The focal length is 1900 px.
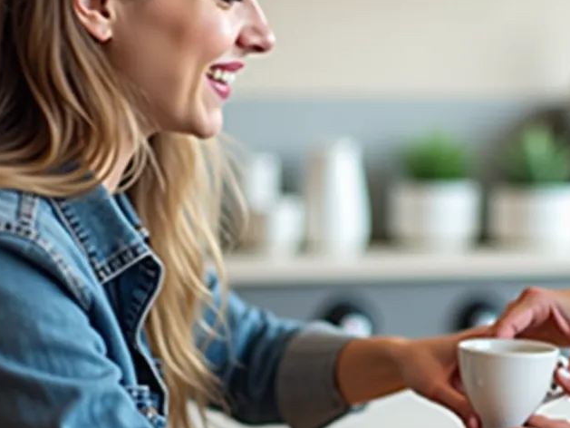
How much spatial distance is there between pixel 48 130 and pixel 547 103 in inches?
96.9

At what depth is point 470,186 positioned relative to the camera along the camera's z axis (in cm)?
371

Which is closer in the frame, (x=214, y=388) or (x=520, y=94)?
(x=214, y=388)

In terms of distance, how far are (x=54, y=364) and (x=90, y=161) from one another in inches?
8.8

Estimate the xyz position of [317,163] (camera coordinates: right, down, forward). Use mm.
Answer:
(61, -94, 3569)

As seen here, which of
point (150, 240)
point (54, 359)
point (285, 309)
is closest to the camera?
point (54, 359)

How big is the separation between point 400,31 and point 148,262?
2303mm

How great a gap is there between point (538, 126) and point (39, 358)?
2.62 meters

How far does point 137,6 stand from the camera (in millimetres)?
1612

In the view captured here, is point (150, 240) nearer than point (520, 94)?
Yes

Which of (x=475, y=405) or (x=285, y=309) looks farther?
(x=285, y=309)

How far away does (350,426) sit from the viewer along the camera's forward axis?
2.65 m

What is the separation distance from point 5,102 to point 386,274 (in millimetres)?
1917

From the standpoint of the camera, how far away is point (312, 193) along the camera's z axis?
3577mm

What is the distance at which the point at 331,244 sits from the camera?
356 centimetres

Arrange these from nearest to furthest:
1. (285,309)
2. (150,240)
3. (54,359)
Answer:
(54,359) < (150,240) < (285,309)

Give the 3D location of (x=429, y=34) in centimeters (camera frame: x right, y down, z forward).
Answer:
(29, -37, 386)

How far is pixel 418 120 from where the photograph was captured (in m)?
3.86

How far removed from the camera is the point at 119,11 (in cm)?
161

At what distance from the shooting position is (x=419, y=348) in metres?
1.93

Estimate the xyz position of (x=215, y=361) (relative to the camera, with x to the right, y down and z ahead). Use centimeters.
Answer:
(-7, 16, 203)

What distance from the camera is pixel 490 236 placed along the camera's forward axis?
3847 millimetres

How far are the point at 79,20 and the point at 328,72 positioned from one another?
88.0 inches
